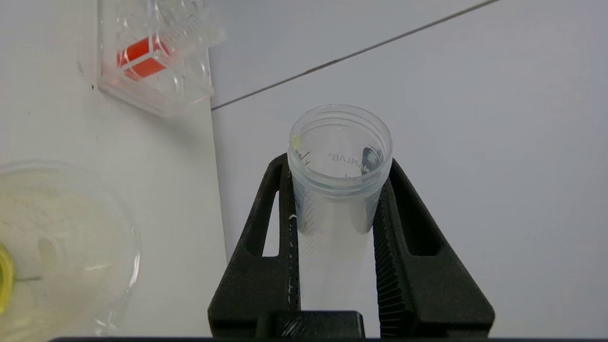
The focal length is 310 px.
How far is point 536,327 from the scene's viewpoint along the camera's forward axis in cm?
28.5

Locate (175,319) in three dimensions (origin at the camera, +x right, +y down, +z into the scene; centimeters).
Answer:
(-12.6, 13.9, 29.7)

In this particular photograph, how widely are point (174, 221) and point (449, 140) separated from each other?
0.312 meters

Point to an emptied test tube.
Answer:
(338, 156)

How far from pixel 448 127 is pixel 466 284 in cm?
28.0

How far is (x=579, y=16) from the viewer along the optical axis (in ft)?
1.021

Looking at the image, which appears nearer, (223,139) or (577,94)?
(577,94)

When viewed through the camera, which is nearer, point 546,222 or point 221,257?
point 546,222

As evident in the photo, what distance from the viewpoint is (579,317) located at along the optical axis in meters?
0.276

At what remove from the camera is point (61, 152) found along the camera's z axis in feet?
0.784

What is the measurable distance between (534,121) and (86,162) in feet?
1.387

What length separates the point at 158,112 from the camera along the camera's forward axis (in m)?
0.349

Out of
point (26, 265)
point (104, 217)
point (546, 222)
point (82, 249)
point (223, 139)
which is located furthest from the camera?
point (223, 139)

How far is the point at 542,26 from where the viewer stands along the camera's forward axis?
32.2 cm

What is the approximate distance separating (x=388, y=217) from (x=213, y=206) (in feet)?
1.034

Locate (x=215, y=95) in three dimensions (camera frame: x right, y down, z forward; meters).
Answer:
(-0.137, -0.120, 0.469)

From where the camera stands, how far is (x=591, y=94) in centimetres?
29.9

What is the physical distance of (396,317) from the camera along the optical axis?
0.337 ft
